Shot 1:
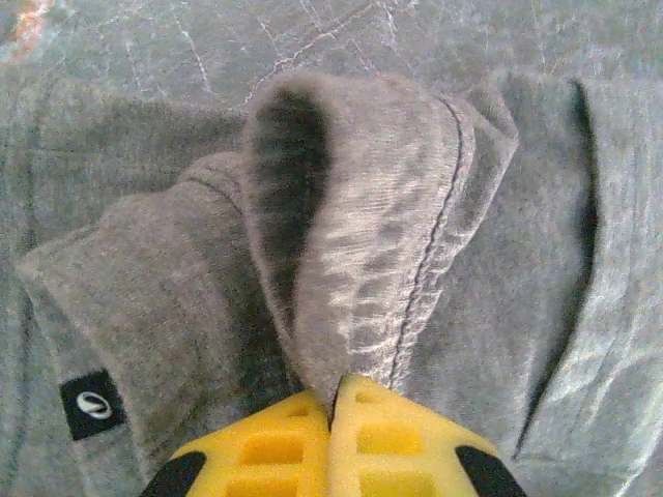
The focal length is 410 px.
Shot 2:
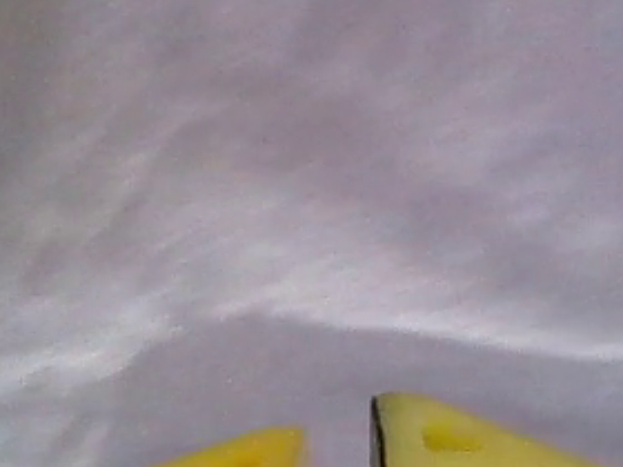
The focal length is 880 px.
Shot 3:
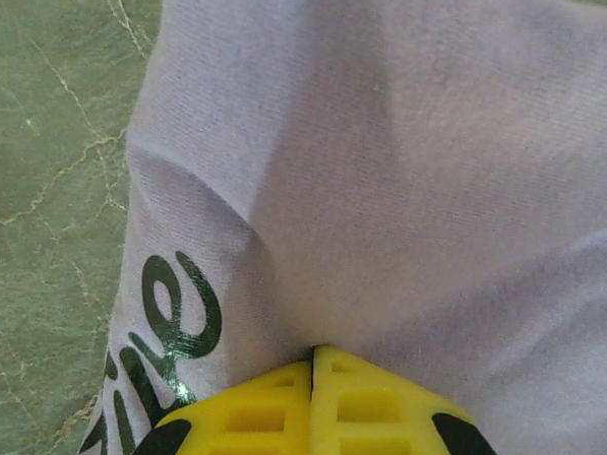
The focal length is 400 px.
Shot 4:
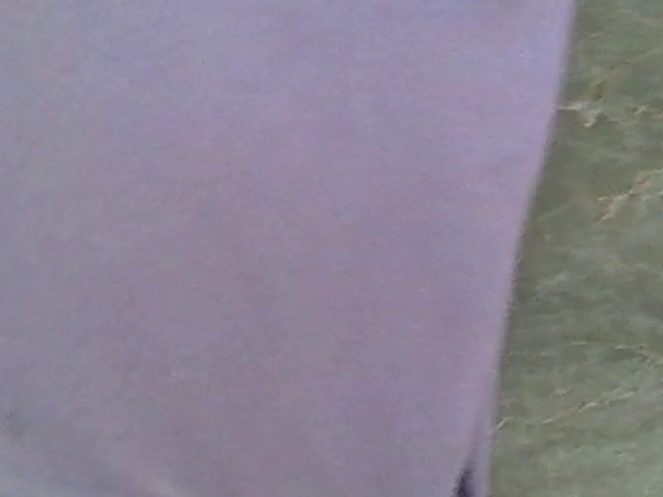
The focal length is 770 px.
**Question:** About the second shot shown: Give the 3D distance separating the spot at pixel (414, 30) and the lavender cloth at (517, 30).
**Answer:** Just about 1.9 centimetres.

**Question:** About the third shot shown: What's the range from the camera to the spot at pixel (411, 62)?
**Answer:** It's 8.9 centimetres away.

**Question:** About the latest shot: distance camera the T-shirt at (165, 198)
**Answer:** Looks like 17.2 centimetres.

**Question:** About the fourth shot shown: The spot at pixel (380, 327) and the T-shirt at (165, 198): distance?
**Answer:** approx 5.7 centimetres

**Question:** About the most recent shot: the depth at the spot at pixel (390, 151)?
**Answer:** I'd estimate 16.1 centimetres.

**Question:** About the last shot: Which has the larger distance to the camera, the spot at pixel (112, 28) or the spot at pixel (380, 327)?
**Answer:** The spot at pixel (112, 28), by depth.

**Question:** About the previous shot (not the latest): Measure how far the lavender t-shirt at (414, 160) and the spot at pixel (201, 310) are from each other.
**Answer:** 5.9 centimetres

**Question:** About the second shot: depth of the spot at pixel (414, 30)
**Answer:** Approximately 13.9 centimetres.

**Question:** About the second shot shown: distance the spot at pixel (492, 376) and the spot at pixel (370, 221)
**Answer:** It's about 4.2 centimetres.

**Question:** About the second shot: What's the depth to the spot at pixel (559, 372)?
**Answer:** About 17.3 centimetres.

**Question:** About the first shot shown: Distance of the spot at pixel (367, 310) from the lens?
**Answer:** I'd say 9.5 centimetres.

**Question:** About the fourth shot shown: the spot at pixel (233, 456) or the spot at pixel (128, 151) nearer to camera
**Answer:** The spot at pixel (233, 456).

